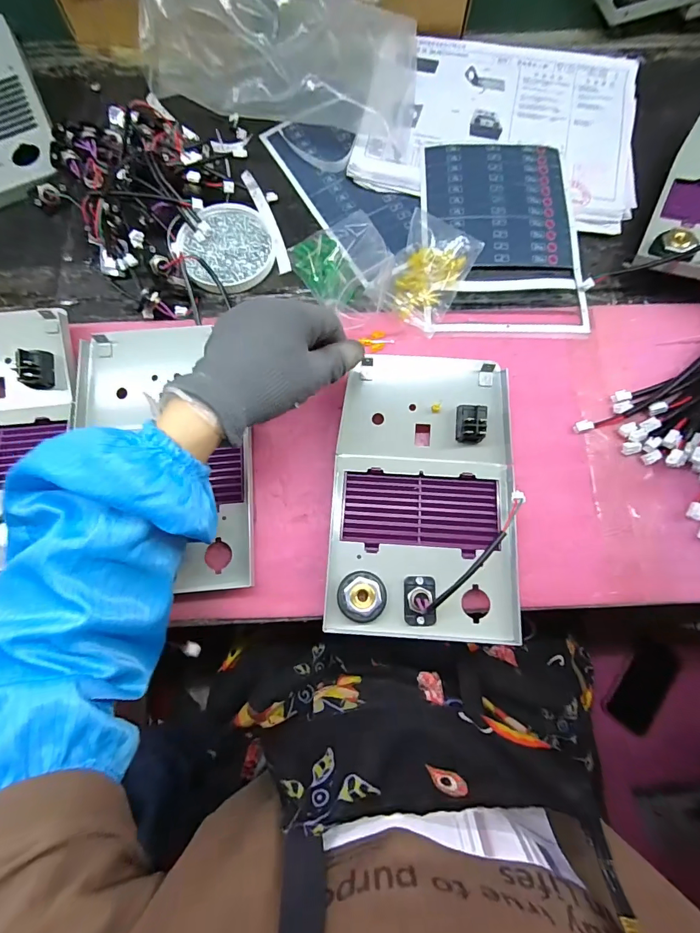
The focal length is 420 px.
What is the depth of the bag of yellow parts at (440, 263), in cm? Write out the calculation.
Endpoints: (452, 226), (402, 319)
Actual size ~ 10.5 cm
Apparent size = sqrt((452 - 402)**2 + (319 - 226)**2) = 106 px
Distance from the camera = focal length * actual size / apparent size = 420 * 10.5 / 106 = 41.6 cm
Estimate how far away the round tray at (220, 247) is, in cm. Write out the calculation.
Endpoints: (174, 247), (273, 247)
Actual size ~ 10.2 cm
Apparent size = 273 - 174 = 99 px
Distance from the camera = focal length * actual size / apparent size = 420 * 10.2 / 99 = 43.3 cm
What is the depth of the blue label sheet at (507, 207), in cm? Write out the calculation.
Endpoints: (425, 209), (568, 209)
Actual size ~ 15.1 cm
Apparent size = 568 - 425 = 143 px
Distance from the camera = focal length * actual size / apparent size = 420 * 15.1 / 143 = 44.3 cm
